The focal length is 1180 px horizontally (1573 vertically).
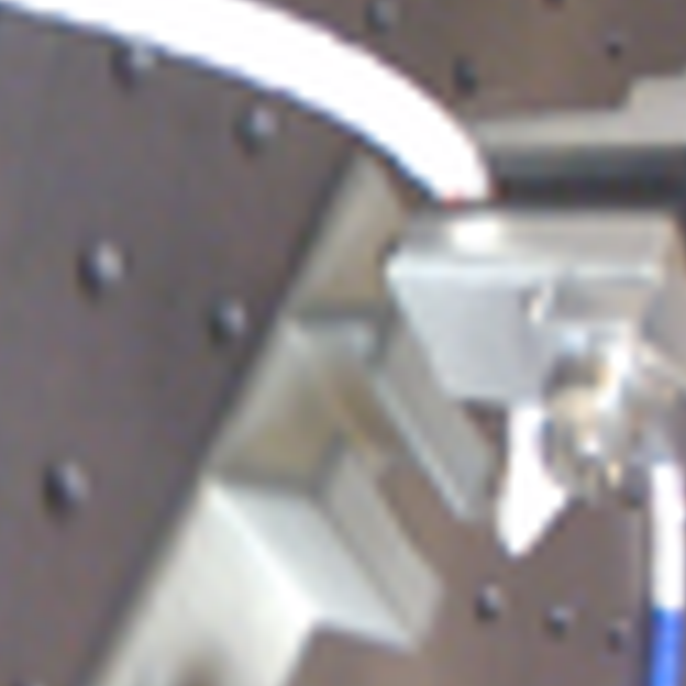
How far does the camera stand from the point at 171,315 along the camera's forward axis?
0.178m

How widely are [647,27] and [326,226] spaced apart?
0.370 feet

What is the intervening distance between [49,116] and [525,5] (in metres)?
0.114

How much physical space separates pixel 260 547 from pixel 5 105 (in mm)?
66

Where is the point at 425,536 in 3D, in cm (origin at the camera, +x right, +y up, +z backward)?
(1.6, -2.7, -21.8)

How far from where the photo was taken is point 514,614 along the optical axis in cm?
23.7

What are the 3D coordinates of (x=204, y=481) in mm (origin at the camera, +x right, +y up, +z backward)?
(-21, -16, -180)

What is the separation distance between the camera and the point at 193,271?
0.181 meters

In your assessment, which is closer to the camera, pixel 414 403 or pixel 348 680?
pixel 414 403

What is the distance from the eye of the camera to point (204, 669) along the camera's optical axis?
179 millimetres

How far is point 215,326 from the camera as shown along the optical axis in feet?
0.616

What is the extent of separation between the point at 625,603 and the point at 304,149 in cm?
12.2

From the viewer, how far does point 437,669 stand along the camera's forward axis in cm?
22.1

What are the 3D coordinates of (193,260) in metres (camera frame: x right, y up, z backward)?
(-0.023, 0.010, -0.181)

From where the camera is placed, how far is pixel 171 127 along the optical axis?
17.8 cm

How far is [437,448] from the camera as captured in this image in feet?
0.591

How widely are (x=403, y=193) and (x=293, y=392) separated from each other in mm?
39

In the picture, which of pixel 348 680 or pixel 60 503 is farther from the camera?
pixel 348 680

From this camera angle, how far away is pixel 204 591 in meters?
0.179

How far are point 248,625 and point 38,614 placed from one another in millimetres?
36
